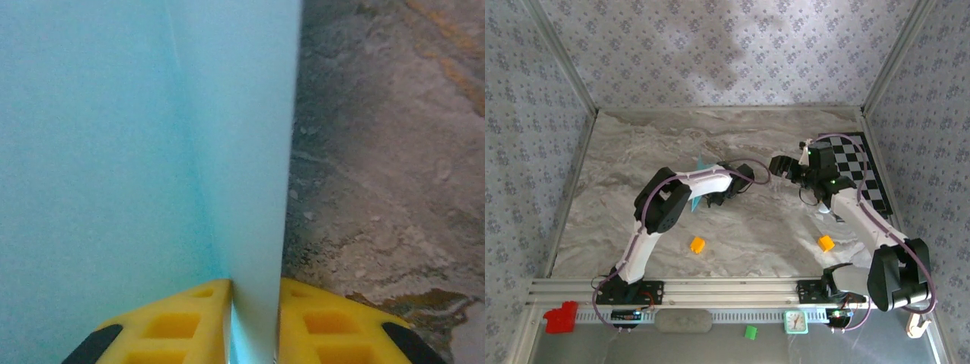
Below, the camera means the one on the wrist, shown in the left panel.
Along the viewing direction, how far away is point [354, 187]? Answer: 2.7 in
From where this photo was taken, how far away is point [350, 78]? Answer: 2.6 in
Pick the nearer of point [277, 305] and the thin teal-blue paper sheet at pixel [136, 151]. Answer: point [277, 305]
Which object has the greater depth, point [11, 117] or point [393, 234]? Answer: point [11, 117]
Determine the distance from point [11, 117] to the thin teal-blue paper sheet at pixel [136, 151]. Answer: 1.7 in
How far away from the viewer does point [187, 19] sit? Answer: 3.3 in
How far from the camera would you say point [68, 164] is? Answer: 4.0 in
